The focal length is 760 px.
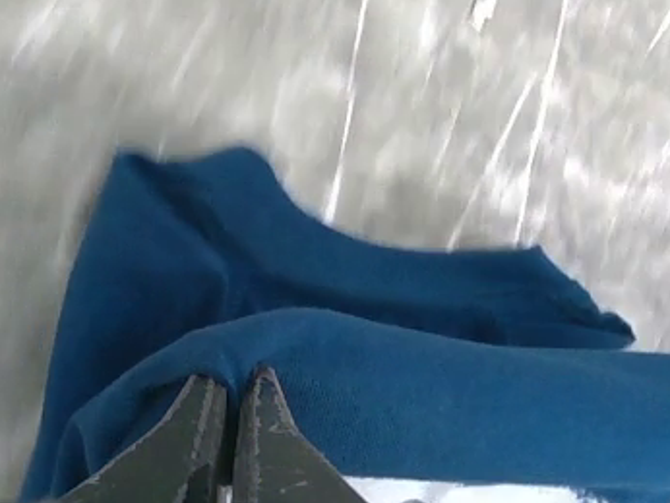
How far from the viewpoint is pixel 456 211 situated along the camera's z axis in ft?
0.994

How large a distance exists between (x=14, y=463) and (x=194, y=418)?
0.442 feet

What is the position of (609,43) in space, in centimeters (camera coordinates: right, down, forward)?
(11.7, -8.9, 33.9)

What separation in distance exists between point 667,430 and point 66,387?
0.174m

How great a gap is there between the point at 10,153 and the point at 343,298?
116 mm

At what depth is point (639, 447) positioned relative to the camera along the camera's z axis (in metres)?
0.217

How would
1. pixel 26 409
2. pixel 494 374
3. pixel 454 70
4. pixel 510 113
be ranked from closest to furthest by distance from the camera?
pixel 494 374 → pixel 26 409 → pixel 454 70 → pixel 510 113

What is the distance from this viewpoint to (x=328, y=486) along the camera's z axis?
0.283 ft

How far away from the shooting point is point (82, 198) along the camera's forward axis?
214mm

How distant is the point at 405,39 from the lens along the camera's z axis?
0.273 meters

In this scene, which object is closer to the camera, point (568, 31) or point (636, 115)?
point (568, 31)

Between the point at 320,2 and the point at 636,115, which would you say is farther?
the point at 636,115

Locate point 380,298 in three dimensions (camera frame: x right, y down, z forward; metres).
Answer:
(0.016, 0.017, 0.269)

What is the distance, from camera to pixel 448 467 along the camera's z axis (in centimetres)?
17.8

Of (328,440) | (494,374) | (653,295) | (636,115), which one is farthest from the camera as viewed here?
(653,295)

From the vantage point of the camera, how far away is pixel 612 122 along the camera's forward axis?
0.350 meters

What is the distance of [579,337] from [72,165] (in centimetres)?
21.8

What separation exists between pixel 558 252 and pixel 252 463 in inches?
10.87

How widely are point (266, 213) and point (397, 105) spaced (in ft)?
0.222

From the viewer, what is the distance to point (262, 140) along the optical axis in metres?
0.246

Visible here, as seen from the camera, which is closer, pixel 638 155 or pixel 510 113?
pixel 510 113

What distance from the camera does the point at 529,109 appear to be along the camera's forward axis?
0.317 meters

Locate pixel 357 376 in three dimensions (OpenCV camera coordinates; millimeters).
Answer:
(5, 27, 165)
